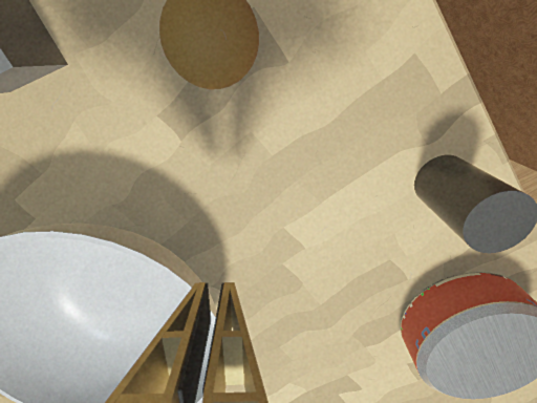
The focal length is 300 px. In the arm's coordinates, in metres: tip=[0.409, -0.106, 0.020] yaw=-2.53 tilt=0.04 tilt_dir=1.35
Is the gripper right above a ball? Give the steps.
Ball: at (210, 40)
Spot straight below the gripper: (237, 205)
Error right in the image ≈ -0.003 m
Error up in the image ≈ 0.085 m
Image right, in the arm's axes = (cos(yaw), sin(yaw)) = (cos(-2.53), sin(-2.53)) = (-0.819, -0.574)
Image up, in the arm's axes = (-sin(yaw), cos(yaw)) = (0.574, -0.819)
Move = error right × image right + error up × image up = -0.003 × (-0.819, -0.574) + 0.085 × (0.574, -0.819) = (0.051, -0.068) m
Goal = tip + move = (0.409, -0.106) + (0.051, -0.068) = (0.460, -0.174) m
Distance to move = √(0.051² + (-0.068)²) = 0.085 m
Lined up (within 0.02 m)? 0.085 ≥ 0.02, so no
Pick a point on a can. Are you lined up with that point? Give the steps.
Can: at (473, 335)
Spot straight below the gripper: (237, 205)
Error right in the image ≈ 0.139 m
Error up in the image ≈ -0.065 m
Image right, in the arm's axes = (cos(yaw), sin(yaw)) = (cos(-2.53), sin(-2.53)) = (-0.819, -0.574)
Image up, in the arm's axes = (-sin(yaw), cos(yaw)) = (0.574, -0.819)
Move = error right × image right + error up × image up = 0.139 × (-0.819, -0.574) + (-0.065) × (0.574, -0.819) = (-0.151, -0.027) m
Goal = tip + move = (0.409, -0.106) + (-0.151, -0.027) = (0.258, -0.133) m
Distance to move = √((-0.151)² + (-0.027)²) = 0.153 m
Lined up (within 0.02 m)? 0.153 ≥ 0.02, so no
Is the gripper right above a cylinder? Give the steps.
Cylinder: at (475, 204)
Spot straight below the gripper: (237, 205)
Error right in the image ≈ 0.105 m
Error up in the image ≈ 0.026 m
Image right, in the arm's axes = (cos(yaw), sin(yaw)) = (cos(-2.53), sin(-2.53)) = (-0.819, -0.574)
Image up, in the arm's axes = (-sin(yaw), cos(yaw)) = (0.574, -0.819)
Move = error right × image right + error up × image up = 0.105 × (-0.819, -0.574) + 0.026 × (0.574, -0.819) = (-0.071, -0.082) m
Goal = tip + move = (0.409, -0.106) + (-0.071, -0.082) = (0.338, -0.188) m
Distance to move = √((-0.071)² + (-0.082)²) = 0.108 m
Lined up (within 0.02 m)? 0.108 ≥ 0.02, so no
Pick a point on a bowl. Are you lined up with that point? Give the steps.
Bowl: at (83, 310)
Spot straight below the gripper: (237, 205)
Error right in the image ≈ -0.110 m
Error up in the image ≈ -0.080 m
Image right, in the arm's axes = (cos(yaw), sin(yaw)) = (cos(-2.53), sin(-2.53)) = (-0.819, -0.574)
Image up, in the arm's axes = (-sin(yaw), cos(yaw)) = (0.574, -0.819)
Move = error right × image right + error up × image up = -0.110 × (-0.819, -0.574) + (-0.080) × (0.574, -0.819) = (0.044, 0.129) m
Goal = tip + move = (0.409, -0.106) + (0.044, 0.129) = (0.453, 0.023) m
Distance to move = √(0.044² + 0.129²) = 0.136 m
Lined up (within 0.02 m)? 0.136 ≥ 0.02, so no
